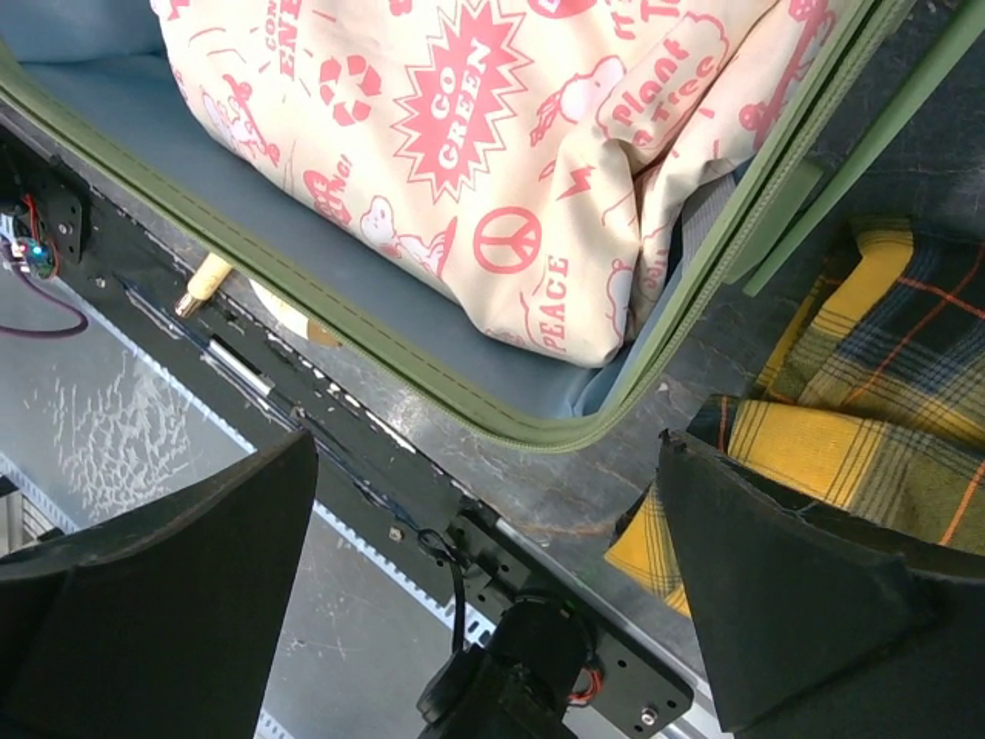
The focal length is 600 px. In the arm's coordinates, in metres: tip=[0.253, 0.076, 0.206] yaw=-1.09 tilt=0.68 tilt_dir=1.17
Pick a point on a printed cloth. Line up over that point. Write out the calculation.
Printed cloth: pixel (514, 147)
Going straight down, the gripper lands at: (612, 323)
Gap right in the picture ~ -0.047 m
Gap up in the picture ~ 0.065 m
Picture right, in the arm's axes = (cos(yaw), sin(yaw)) = (cos(-1.09), sin(-1.09)) = (0.462, -0.887)
Picture up, in the arm's axes = (-sin(yaw), cos(yaw)) = (0.887, 0.462)
Move = gap right * picture right + gap up * picture up = -0.047 * (0.462, -0.887) + 0.065 * (0.887, 0.462) = (0.036, 0.072) m
Target = tip + move = (0.253, 0.076) + (0.036, 0.072) = (0.289, 0.148) m
Length of the move = sqrt(0.036**2 + 0.072**2) = 0.080 m
Already lined up (within 0.02 m)? 0.080 >= 0.02, so no
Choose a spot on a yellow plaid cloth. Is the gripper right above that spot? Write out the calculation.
Yellow plaid cloth: pixel (864, 411)
Going straight down, the gripper lands at: (612, 323)
Gap right in the picture ~ 0.100 m
Gap up in the picture ~ -0.043 m
Picture right, in the arm's axes = (cos(yaw), sin(yaw)) = (cos(-1.09), sin(-1.09)) = (0.462, -0.887)
Picture up, in the arm's axes = (-sin(yaw), cos(yaw)) = (0.887, 0.462)
Move = gap right * picture right + gap up * picture up = 0.100 * (0.462, -0.887) + (-0.043) * (0.887, 0.462) = (0.008, -0.109) m
Target = tip + move = (0.253, 0.076) + (0.008, -0.109) = (0.261, -0.033) m
Length of the move = sqrt(0.008**2 + (-0.109)**2) = 0.109 m
Lined up (within 0.02 m)? 0.109 >= 0.02, so no
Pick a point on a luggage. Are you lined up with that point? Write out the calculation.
Luggage: pixel (100, 91)
Going straight down, the gripper lands at: (612, 323)
Gap right in the picture ~ -0.311 m
Gap up in the picture ~ 0.093 m
Picture right, in the arm's axes = (cos(yaw), sin(yaw)) = (cos(-1.09), sin(-1.09)) = (0.462, -0.887)
Picture up, in the arm's axes = (-sin(yaw), cos(yaw)) = (0.887, 0.462)
Move = gap right * picture right + gap up * picture up = -0.311 * (0.462, -0.887) + 0.093 * (0.887, 0.462) = (-0.061, 0.319) m
Target = tip + move = (0.253, 0.076) + (-0.061, 0.319) = (0.192, 0.395) m
Length of the move = sqrt((-0.061)**2 + 0.319**2) = 0.325 m
Lined up (within 0.02 m)? 0.325 >= 0.02, so no
